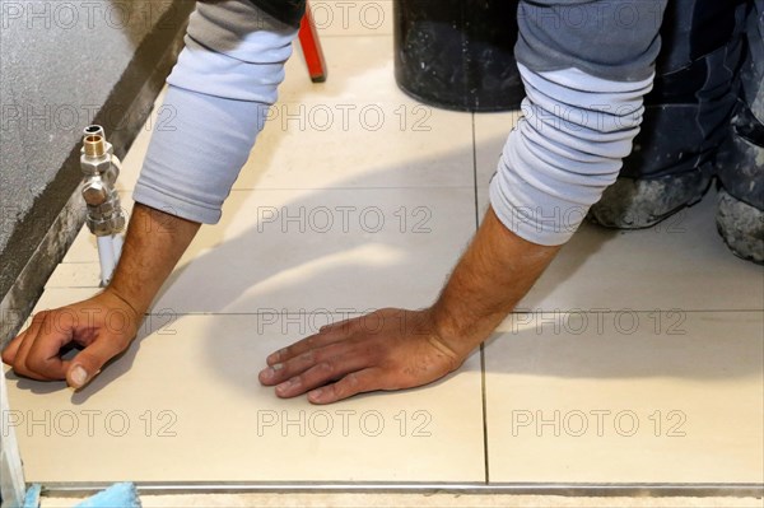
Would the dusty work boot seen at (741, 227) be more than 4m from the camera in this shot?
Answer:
nope
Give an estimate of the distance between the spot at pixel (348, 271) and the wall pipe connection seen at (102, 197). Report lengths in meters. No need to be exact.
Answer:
about 0.3m
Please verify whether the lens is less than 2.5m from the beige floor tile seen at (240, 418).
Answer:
yep
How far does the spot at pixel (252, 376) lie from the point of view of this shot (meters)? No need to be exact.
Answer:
about 1.8m
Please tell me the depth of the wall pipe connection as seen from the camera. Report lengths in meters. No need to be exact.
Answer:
about 1.8m
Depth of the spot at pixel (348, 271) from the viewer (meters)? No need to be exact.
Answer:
about 2.0m
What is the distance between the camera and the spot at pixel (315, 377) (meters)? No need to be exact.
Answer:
about 1.8m
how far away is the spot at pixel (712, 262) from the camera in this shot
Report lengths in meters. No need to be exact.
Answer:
about 2.0m
